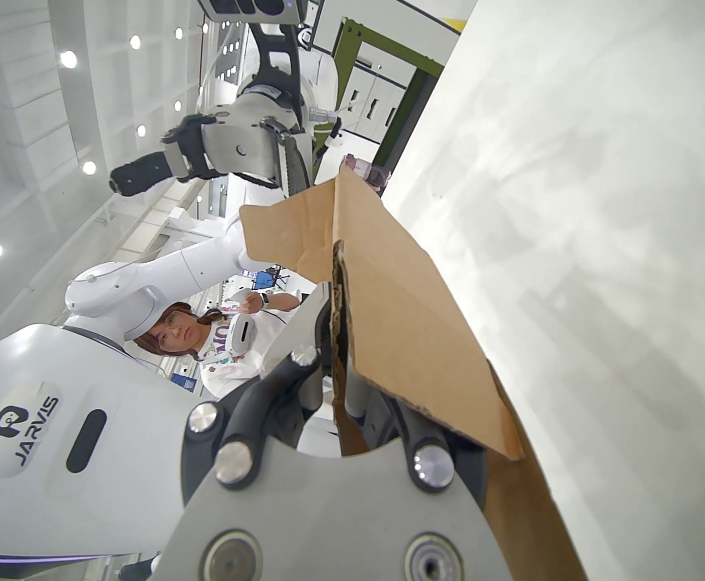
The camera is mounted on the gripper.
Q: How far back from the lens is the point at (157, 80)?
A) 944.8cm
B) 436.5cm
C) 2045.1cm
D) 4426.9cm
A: B
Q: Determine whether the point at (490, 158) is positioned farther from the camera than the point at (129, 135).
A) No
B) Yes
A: A
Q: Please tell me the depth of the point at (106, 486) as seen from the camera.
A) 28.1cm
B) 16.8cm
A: A
